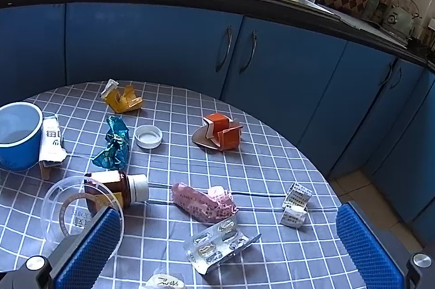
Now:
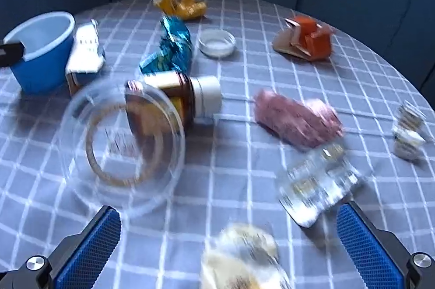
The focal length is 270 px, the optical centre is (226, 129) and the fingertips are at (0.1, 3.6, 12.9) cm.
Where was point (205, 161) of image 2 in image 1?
[138, 232]
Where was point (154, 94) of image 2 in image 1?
[103, 189]
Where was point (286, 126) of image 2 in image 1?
[194, 209]
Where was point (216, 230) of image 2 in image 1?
[146, 277]
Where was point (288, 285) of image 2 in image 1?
out of view
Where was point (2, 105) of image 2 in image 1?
out of view
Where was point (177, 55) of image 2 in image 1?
[118, 150]
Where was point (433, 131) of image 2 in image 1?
[323, 201]
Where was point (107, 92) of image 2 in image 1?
[72, 184]
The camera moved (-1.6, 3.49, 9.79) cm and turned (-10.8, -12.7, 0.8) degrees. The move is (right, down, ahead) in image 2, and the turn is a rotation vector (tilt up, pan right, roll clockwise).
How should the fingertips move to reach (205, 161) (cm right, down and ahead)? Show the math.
Match in image 1: (138, 232)
Lens distortion: too large to triangulate
Depth ≈ 19.4 cm
Right of the camera = (x − centre x) × depth / focal length = (205 − 226) × 19.4 / 270 = -1.5 cm
Down from the camera = (y − centre y) × depth / focal length = (161 − 129) × 19.4 / 270 = 2.3 cm
Offset = (right, down, depth) − fingertips = (-1.5, 2.3, 19.4) − (0.1, 3.6, 12.9) = (-1.6, -1.3, 6.5) cm
Is that point where the fingertips would close? no
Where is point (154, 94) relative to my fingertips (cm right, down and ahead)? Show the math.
Match in image 1: (103, 189)
Lens distortion: too large to triangulate
Depth ≈ 17.0 cm
Right of the camera ≈ -4.7 cm
Down from the camera ≈ -2.3 cm
Offset = (right, down, depth) − fingertips = (-4.7, -2.3, 17.0) − (0.1, 3.6, 12.9) = (-4.8, -5.9, 4.1) cm
Is that point where the fingertips would close? no
